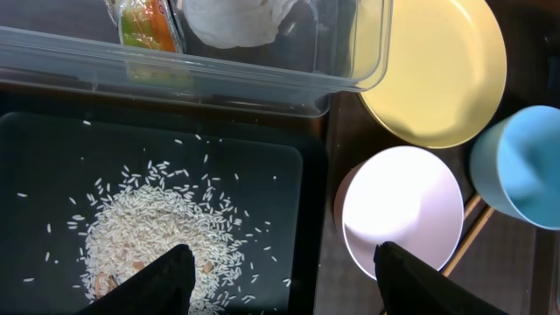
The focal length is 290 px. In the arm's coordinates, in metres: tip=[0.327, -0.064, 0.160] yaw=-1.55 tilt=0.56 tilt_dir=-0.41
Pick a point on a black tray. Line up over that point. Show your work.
Black tray: at (47, 140)
Going straight down, the gripper lands at: (234, 203)
Error right in the picture ≈ -0.147 m
Error up in the picture ≈ 0.051 m
Picture right, in the arm's axes = (cos(yaw), sin(yaw)) = (cos(-1.55), sin(-1.55)) = (0.021, -1.000)
Picture up, in the arm's axes = (-sin(yaw), cos(yaw)) = (1.000, 0.021)
Move = error right * picture right + error up * picture up = -0.147 * (0.021, -1.000) + 0.051 * (1.000, 0.021) = (0.048, 0.148) m
New position = tip + move = (0.327, -0.064) + (0.048, 0.148) = (0.375, 0.084) m
Distance to move = sqrt(0.048^2 + 0.148^2) = 0.156 m
Lined up to begin with (within 0.02 m)? 0.156 >= 0.02, so no
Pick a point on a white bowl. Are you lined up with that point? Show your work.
White bowl: at (399, 199)
Going straight down, the gripper lands at: (234, 203)
Error right in the picture ≈ 0.165 m
Error up in the picture ≈ 0.001 m
Picture right, in the arm's axes = (cos(yaw), sin(yaw)) = (cos(-1.55), sin(-1.55)) = (0.021, -1.000)
Picture up, in the arm's axes = (-sin(yaw), cos(yaw)) = (1.000, 0.021)
Move = error right * picture right + error up * picture up = 0.165 * (0.021, -1.000) + 0.001 * (1.000, 0.021) = (0.004, -0.165) m
New position = tip + move = (0.327, -0.064) + (0.004, -0.165) = (0.331, -0.229) m
Distance to move = sqrt(0.004^2 + (-0.165)^2) = 0.165 m
Lined up (within 0.02 m)? 0.165 >= 0.02, so no
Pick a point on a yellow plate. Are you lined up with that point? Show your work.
Yellow plate: at (432, 101)
Going straight down, the gripper lands at: (234, 203)
Error right in the picture ≈ 0.209 m
Error up in the picture ≈ 0.106 m
Picture right, in the arm's axes = (cos(yaw), sin(yaw)) = (cos(-1.55), sin(-1.55)) = (0.021, -1.000)
Picture up, in the arm's axes = (-sin(yaw), cos(yaw)) = (1.000, 0.021)
Move = error right * picture right + error up * picture up = 0.209 * (0.021, -1.000) + 0.106 * (1.000, 0.021) = (0.110, -0.207) m
New position = tip + move = (0.327, -0.064) + (0.110, -0.207) = (0.437, -0.271) m
Distance to move = sqrt(0.110^2 + (-0.207)^2) = 0.234 m
Lined up (within 0.02 m)? 0.234 >= 0.02, so no
